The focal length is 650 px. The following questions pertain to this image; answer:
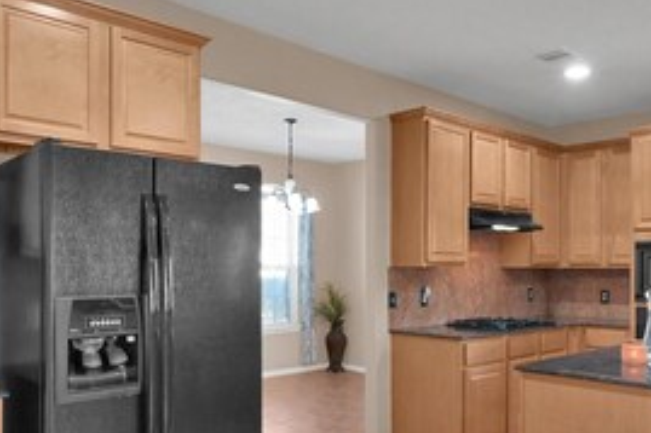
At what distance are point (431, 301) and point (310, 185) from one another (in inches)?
144

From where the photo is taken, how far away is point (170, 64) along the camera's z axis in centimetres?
310

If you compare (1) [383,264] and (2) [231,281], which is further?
(1) [383,264]

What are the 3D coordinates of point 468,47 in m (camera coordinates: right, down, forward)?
(0.92, -1.06, 4.27)

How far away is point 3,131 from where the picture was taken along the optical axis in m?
2.60

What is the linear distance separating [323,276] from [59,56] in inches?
242

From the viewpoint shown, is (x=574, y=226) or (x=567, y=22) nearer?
(x=567, y=22)

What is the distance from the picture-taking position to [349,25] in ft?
12.8

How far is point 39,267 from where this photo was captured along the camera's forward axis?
2.36m

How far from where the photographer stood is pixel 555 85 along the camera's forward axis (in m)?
5.09

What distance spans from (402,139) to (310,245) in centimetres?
383

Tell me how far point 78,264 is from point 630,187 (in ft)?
14.9

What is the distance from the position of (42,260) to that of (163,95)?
3.42ft

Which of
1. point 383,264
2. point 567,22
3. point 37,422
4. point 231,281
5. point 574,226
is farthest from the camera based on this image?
point 574,226

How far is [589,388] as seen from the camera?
2.75 metres

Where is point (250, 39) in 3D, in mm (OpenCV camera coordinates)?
(-441, -1022, 3944)

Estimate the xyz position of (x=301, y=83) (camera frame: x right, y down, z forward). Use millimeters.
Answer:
(-152, -826, 4228)

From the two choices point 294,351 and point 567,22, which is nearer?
point 567,22

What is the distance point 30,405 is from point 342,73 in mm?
2973

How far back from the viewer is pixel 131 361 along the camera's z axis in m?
2.52

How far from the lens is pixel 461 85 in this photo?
5152mm

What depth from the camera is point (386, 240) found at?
4.77 meters

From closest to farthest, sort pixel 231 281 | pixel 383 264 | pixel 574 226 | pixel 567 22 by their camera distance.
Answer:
1. pixel 231 281
2. pixel 567 22
3. pixel 383 264
4. pixel 574 226
